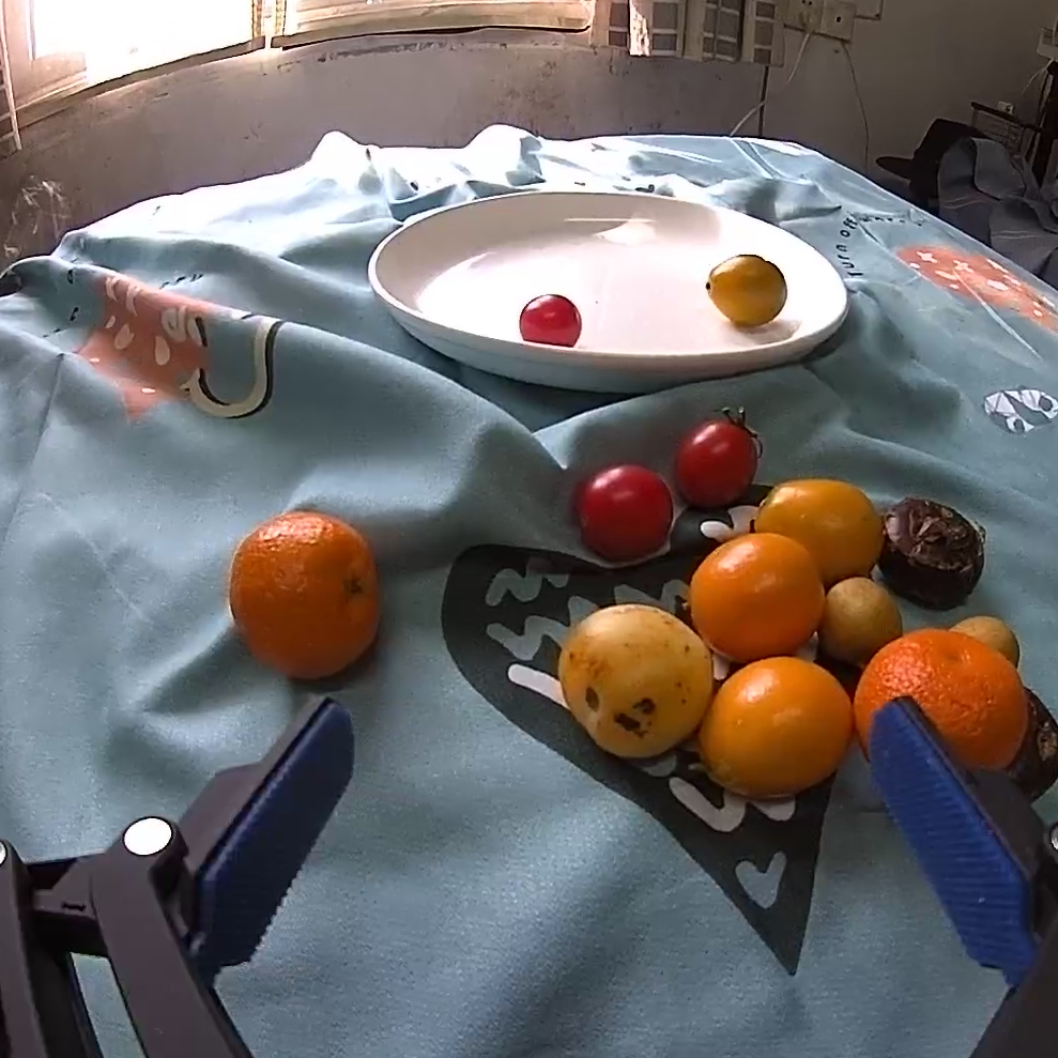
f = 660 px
Seen from the camera, which direction should I sweep my arm to get from the speckled yellow fruit at 635,674 over to the dark wrinkled fruit at 932,553: right or left? right
If every pixel's x is replaced by image width minus x, does the speckled yellow fruit at 635,674 then sit to the right or left of the dark wrinkled fruit at 932,553? right
